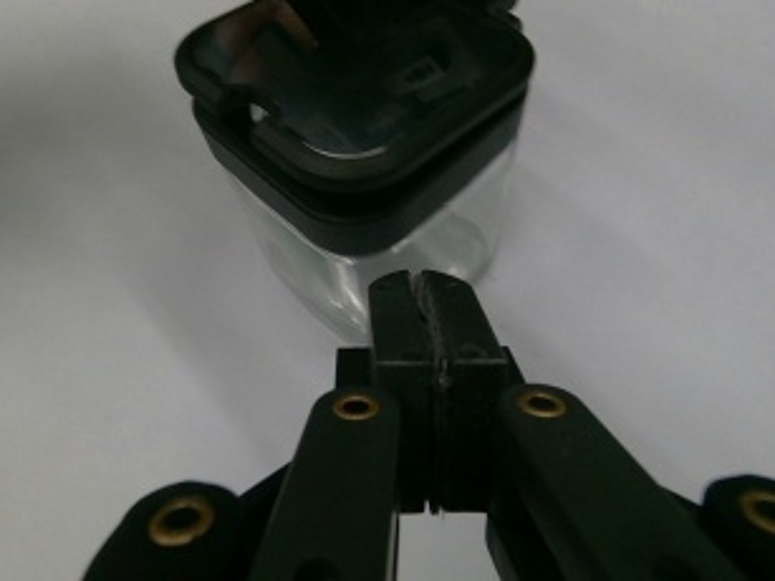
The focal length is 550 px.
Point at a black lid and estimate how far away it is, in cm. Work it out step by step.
Location: (342, 77)
Opposite edges: (185, 87), (523, 87)
Size in pixels = 523 - 185 = 338 px
Real size: about 8.3 cm
Depth = focal length * real size / size in pixels = 550 * 8.3 / 338 = 13.5 cm
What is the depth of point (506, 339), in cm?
19.3
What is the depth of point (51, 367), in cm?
20.2
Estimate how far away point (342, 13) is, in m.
0.153
